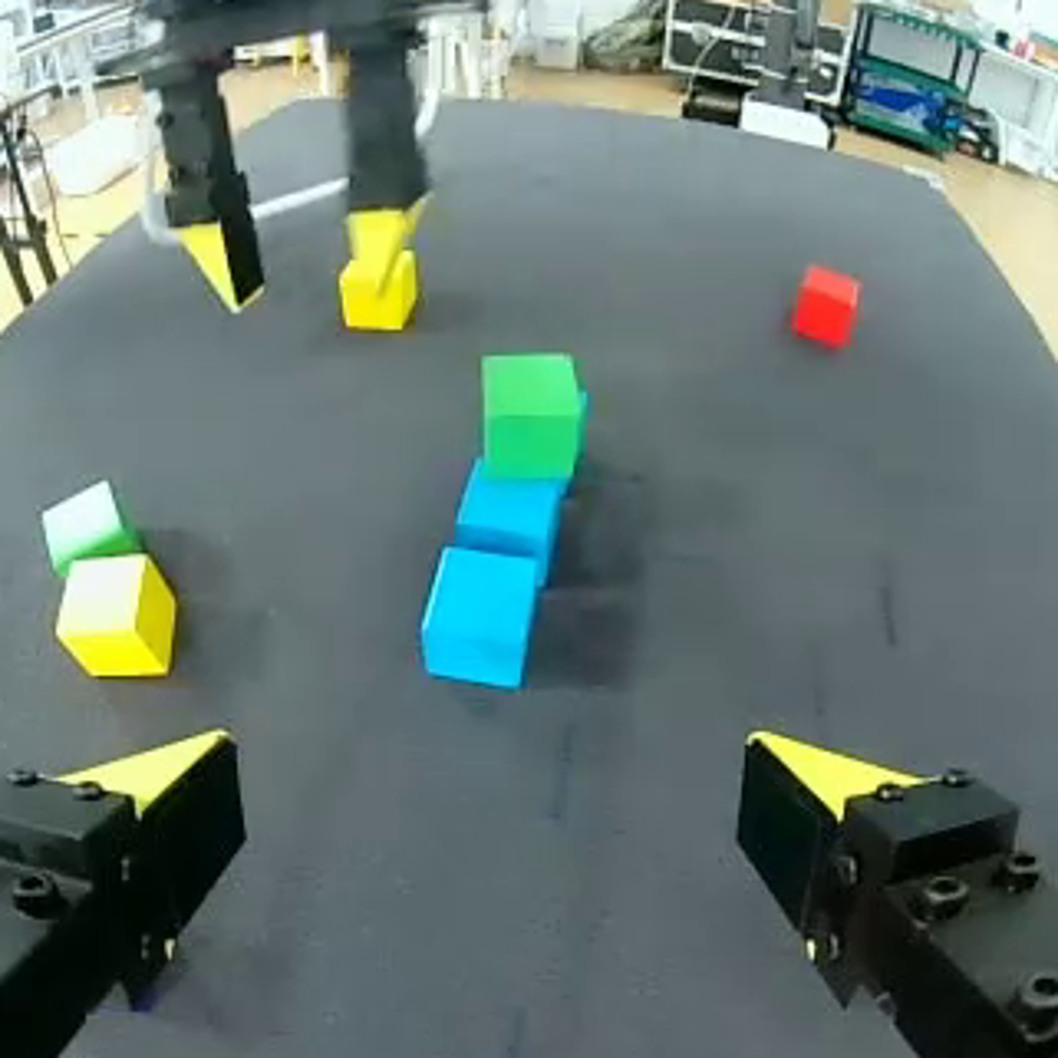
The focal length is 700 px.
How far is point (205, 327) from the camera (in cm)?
34.3
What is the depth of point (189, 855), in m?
0.080
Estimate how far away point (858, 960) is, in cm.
6.1
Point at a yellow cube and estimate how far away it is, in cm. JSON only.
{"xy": [117, 621], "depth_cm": 18.9}
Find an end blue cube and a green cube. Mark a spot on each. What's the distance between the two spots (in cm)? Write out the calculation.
End blue cube: pixel (482, 598), depth ~ 20.1 cm
Green cube: pixel (529, 390), depth ~ 21.9 cm
Gap across the image ~ 6.5 cm
Depth gap = 21.9 - 20.1 = 1.8 cm
Straight-line distance = sqrt(gap across the image**2 + depth gap**2) = sqrt(6.5**2 + 1.8**2) = 6.7 cm
